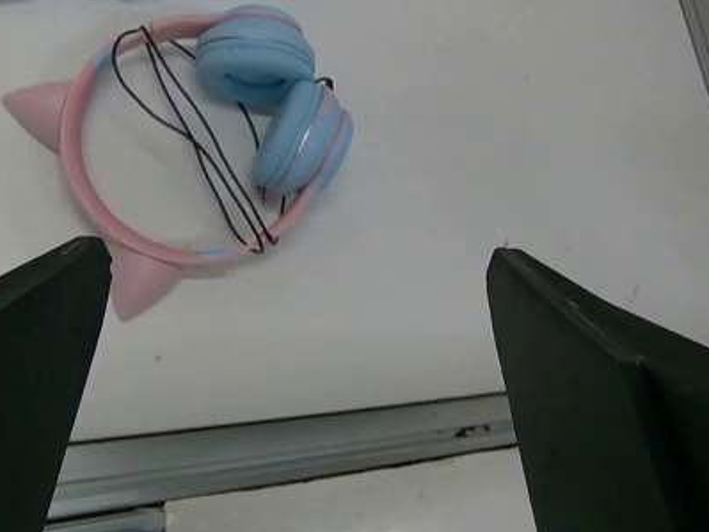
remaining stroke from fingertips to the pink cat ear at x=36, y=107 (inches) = 10.0
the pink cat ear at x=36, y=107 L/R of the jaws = left
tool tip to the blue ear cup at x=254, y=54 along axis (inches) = 11.5
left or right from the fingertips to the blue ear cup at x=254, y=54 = left
